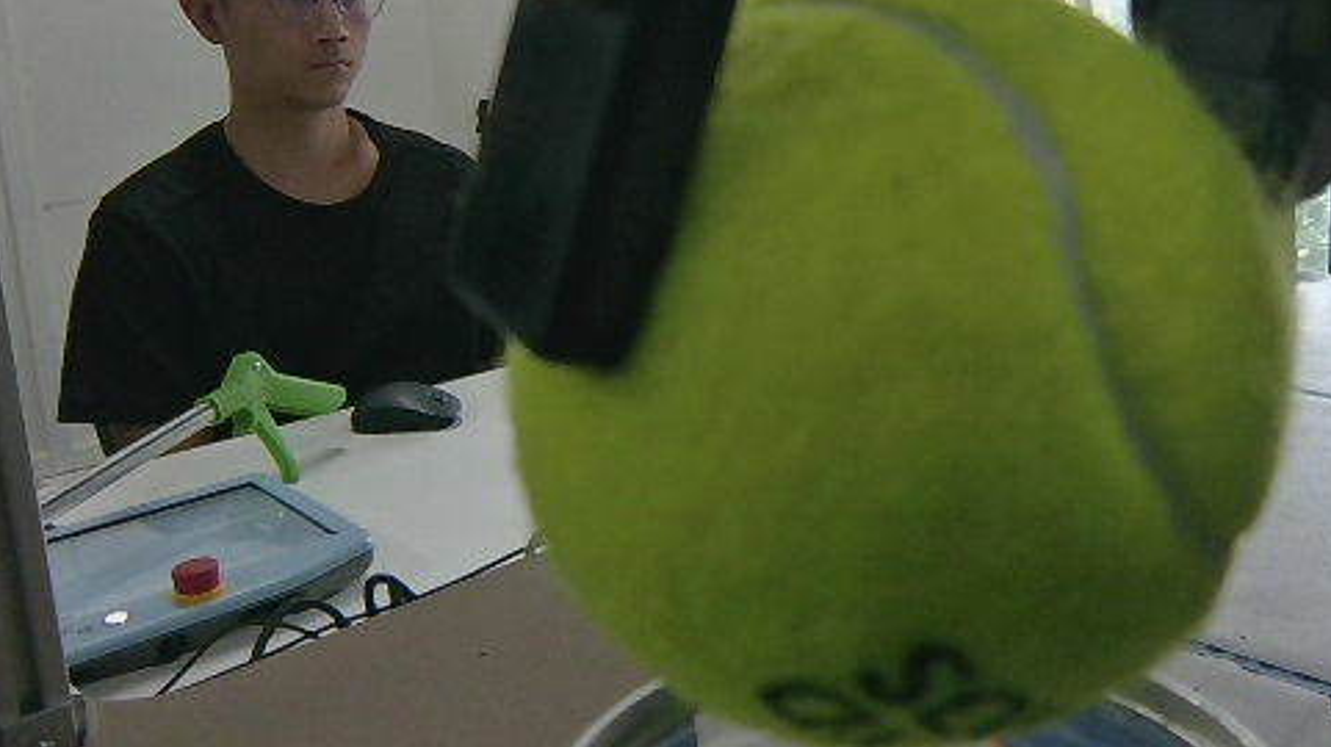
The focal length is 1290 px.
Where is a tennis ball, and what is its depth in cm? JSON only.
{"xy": [925, 455], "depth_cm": 13.1}
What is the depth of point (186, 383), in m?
1.36
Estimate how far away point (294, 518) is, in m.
0.99
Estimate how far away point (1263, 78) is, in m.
0.19
